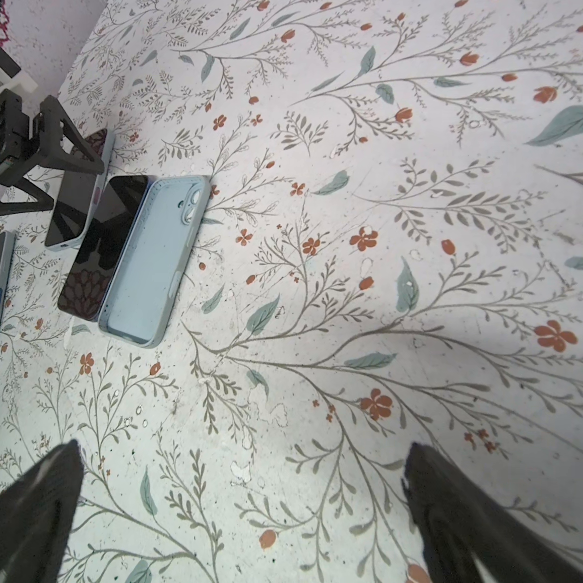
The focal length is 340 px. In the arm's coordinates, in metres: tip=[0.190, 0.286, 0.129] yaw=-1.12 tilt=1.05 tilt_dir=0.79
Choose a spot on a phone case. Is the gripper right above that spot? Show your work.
Phone case: at (136, 309)
Going straight down, the gripper lands at: (350, 462)
Gap right in the picture: about -0.168 m
Gap up in the picture: about 0.115 m
Picture right, in the arm's axes = (cos(yaw), sin(yaw)) = (cos(-1.12), sin(-1.12)) = (0.436, -0.900)
Picture up, in the arm's axes = (-sin(yaw), cos(yaw)) = (0.900, 0.436)
Move = gap right * picture right + gap up * picture up = -0.168 * (0.436, -0.900) + 0.115 * (0.900, 0.436) = (0.030, 0.201) m
Goal = tip + move = (0.190, 0.286) + (0.030, 0.201) = (0.220, 0.487) m
Length of the move = sqrt(0.030^2 + 0.201^2) = 0.203 m
Lined up (within 0.02 m)? 0.203 >= 0.02, so no
